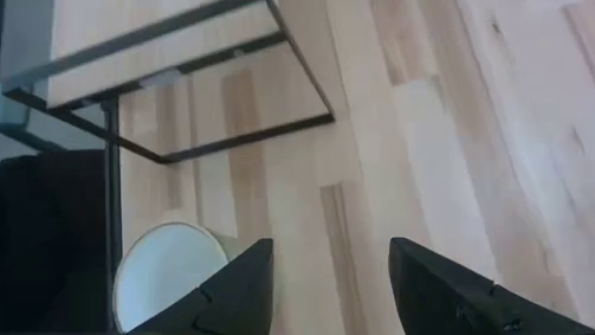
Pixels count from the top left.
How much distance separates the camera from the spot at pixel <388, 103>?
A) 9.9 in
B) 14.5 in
B)
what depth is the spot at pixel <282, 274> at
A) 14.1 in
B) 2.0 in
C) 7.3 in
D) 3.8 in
A)
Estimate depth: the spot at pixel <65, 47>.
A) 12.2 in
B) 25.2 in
A)
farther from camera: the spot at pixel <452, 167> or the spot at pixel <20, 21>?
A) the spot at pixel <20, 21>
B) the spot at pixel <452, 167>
A)
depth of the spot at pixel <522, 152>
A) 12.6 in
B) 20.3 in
A)
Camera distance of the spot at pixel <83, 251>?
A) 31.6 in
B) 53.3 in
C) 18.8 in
C)
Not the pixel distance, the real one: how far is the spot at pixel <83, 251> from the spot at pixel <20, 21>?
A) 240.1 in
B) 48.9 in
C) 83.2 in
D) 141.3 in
C)
